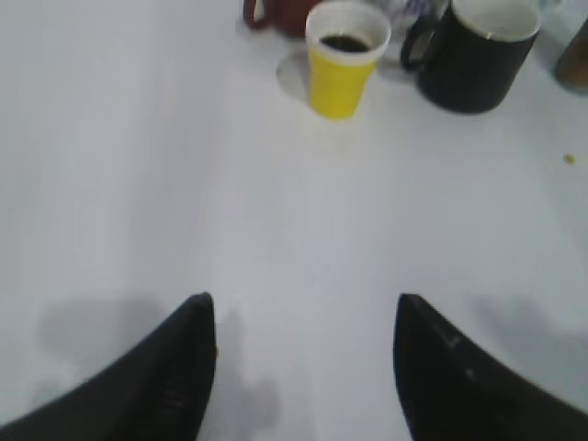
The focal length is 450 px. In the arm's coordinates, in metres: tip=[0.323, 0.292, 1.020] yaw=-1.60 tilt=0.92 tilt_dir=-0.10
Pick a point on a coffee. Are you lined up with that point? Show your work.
Coffee: at (345, 41)
Spot straight below the gripper: (269, 423)
Gap right in the picture ~ 0.054 m
Gap up in the picture ~ 0.306 m
Picture right, in the arm's axes = (cos(yaw), sin(yaw)) = (cos(-1.60), sin(-1.60)) = (-0.029, -1.000)
Picture up, in the arm's axes = (-sin(yaw), cos(yaw)) = (1.000, -0.029)
Move = gap right * picture right + gap up * picture up = 0.054 * (-0.029, -1.000) + 0.306 * (1.000, -0.029) = (0.304, -0.063) m
Goal = tip + move = (0.323, 0.292) + (0.304, -0.063) = (0.627, 0.229) m
Length of the move = sqrt(0.304**2 + (-0.063)**2) = 0.310 m
Lined up (within 0.02 m)? 0.310 >= 0.02, so no
